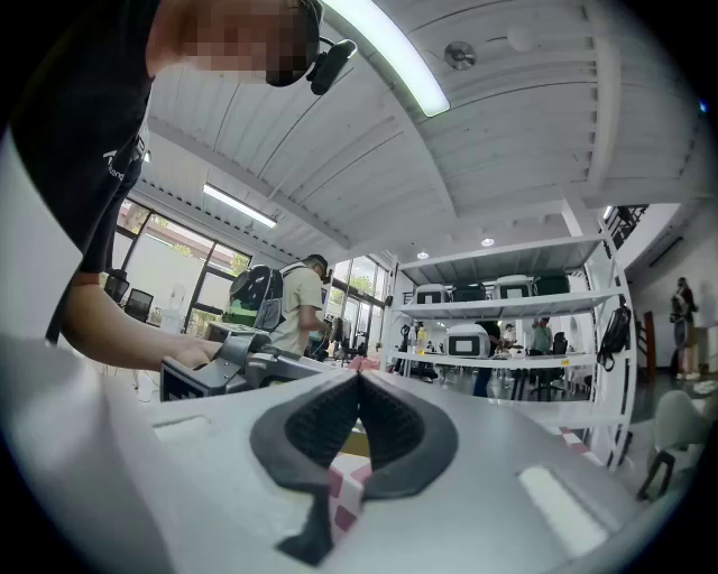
[INFO] closer to viewer point x=425, y=190 vs the shelves @ x=505, y=304: The shelves @ x=505, y=304.
[INFO] more remote of point x=468, y=222 and point x=410, y=169: Point x=468, y=222.
[INFO] point x=486, y=362 observed depth: 3 feet.
[INFO] range point x=438, y=218 to point x=486, y=362: 7 feet.
[INFO] point x=438, y=218 depth from viewpoint: 8 feet.
[INFO] Euclidean the shelves @ x=505, y=304–point x=463, y=198: 6 feet.
[INFO] point x=463, y=198 observed depth: 7 feet.
